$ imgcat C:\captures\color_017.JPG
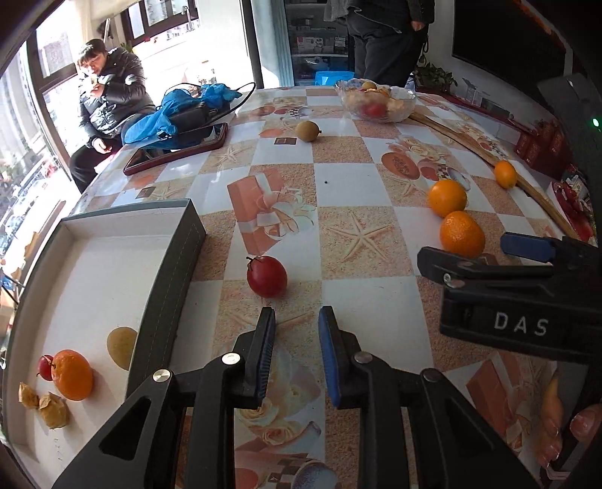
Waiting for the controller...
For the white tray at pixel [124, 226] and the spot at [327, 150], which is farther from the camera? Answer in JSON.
{"answer": "spot at [327, 150]"}

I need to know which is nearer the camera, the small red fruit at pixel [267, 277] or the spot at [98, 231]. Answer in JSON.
{"answer": "small red fruit at pixel [267, 277]"}

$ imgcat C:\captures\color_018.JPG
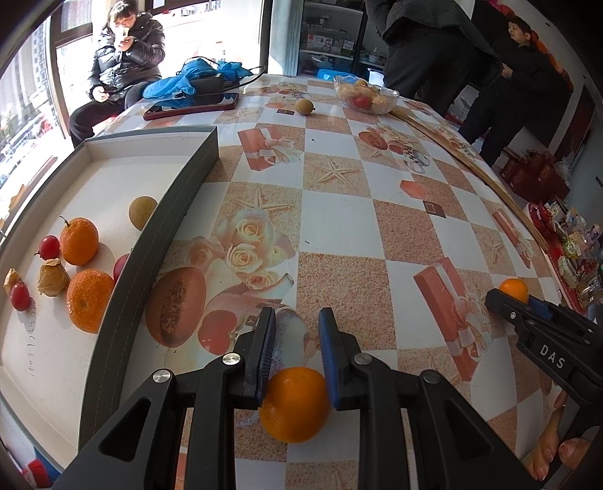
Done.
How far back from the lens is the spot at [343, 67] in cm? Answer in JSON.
{"answer_cm": 132.8}

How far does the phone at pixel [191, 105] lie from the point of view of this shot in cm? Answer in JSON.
{"answer_cm": 29.0}

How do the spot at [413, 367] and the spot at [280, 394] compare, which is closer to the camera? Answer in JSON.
{"answer": "spot at [280, 394]"}

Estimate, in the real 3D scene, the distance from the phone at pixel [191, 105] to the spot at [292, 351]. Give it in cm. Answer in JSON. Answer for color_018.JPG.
{"answer_cm": 38.3}

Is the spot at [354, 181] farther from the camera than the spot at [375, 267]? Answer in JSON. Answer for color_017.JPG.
{"answer": true}

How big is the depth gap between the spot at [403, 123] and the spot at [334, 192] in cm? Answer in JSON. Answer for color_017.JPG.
{"answer_cm": 9.5}

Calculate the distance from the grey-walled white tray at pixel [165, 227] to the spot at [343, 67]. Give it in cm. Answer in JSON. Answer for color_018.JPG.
{"answer_cm": 193.8}

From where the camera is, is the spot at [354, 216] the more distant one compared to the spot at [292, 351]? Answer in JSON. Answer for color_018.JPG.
{"answer": true}

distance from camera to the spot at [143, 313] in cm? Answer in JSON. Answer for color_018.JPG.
{"answer_cm": 12.0}

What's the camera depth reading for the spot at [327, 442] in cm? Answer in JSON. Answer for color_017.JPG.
{"answer_cm": 8.8}

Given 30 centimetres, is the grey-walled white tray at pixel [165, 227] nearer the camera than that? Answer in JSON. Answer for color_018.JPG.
{"answer": true}

